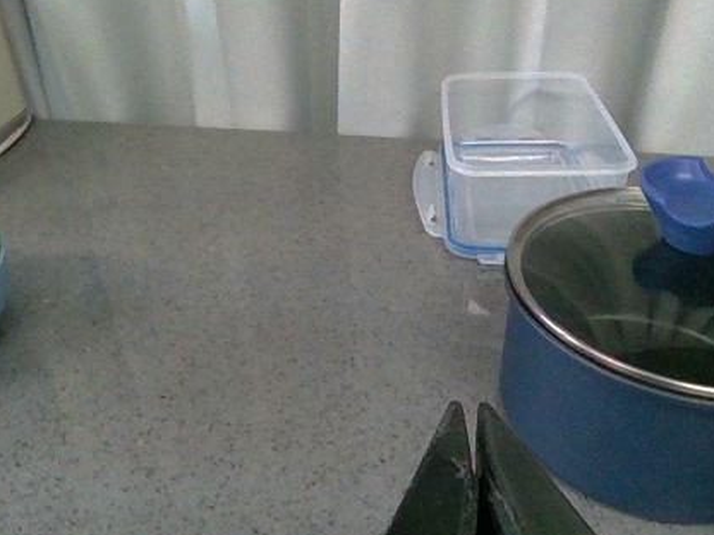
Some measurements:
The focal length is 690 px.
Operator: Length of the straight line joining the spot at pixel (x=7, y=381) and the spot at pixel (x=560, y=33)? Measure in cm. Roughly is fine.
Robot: 52 centimetres
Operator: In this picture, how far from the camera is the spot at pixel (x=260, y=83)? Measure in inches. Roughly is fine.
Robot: 27 inches
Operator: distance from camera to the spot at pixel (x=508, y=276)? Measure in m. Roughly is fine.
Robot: 0.32 metres
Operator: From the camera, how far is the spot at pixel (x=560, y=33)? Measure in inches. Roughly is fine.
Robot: 24 inches
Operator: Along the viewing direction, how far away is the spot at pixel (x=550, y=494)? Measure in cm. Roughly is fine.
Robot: 8 centimetres
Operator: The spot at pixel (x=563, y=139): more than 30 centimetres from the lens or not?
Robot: yes
